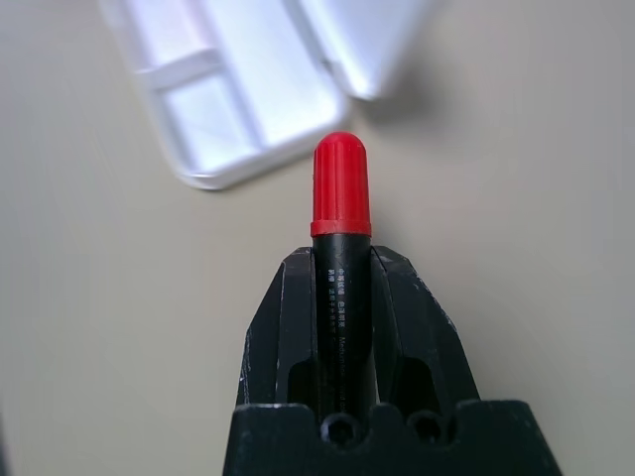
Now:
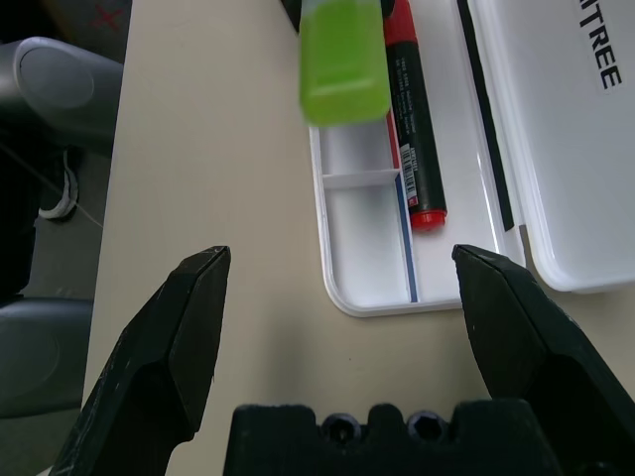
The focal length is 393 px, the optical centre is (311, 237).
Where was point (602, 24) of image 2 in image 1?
out of view
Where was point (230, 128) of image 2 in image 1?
[53, 61]
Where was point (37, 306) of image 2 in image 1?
out of view
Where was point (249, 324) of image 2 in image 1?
[121, 227]
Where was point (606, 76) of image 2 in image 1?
out of view
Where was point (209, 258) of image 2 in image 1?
on the gripper
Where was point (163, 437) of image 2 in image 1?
on the gripper
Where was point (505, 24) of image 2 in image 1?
out of view
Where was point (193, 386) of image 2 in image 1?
on the gripper
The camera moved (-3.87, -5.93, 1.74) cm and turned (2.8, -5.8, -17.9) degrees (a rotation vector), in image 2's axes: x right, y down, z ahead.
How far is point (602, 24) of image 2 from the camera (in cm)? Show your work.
Match in image 1: out of view, so can't triangulate
Depth: about 13.9 cm
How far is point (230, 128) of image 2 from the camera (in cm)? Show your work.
Match in image 1: (53, 61)
Lens distortion: small
Corrected for the turn = (53, 61) rotated by (-2.8, 5.8, 17.9) degrees = (168, 32)
Disparity in y = 32 - 128 = -96 px
Pixels from centre = 32 - 237 = -205 px
Depth = (focal length * move down - pixels from centre * move ahead) / disparity = (393 * (-5.93) - (-205) * 1.74) / (-96) = (-2330.49 - (-356.7)) / (-96) = -1973.79 / (-96) = 20.6 cm
